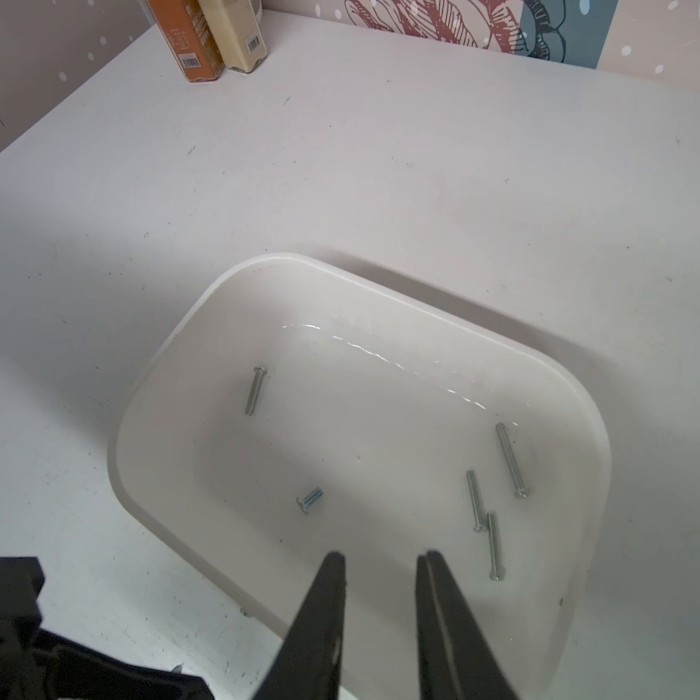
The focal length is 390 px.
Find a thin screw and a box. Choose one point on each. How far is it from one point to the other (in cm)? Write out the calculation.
Thin screw: pixel (502, 431), depth ≈ 25.5 cm
Box: pixel (203, 49), depth ≈ 44.8 cm
Offset in the image plane ≈ 46.2 cm
Depth offset = 44.8 - 25.5 = 19.3 cm
Total distance = √(offset in the image plane² + depth offset²) = √(46.2² + 19.3²) = 50.1 cm
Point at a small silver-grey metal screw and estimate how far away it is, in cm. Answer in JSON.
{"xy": [471, 477], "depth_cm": 24.5}
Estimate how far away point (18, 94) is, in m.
0.512
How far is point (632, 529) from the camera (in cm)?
22.8
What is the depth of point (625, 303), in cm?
29.1
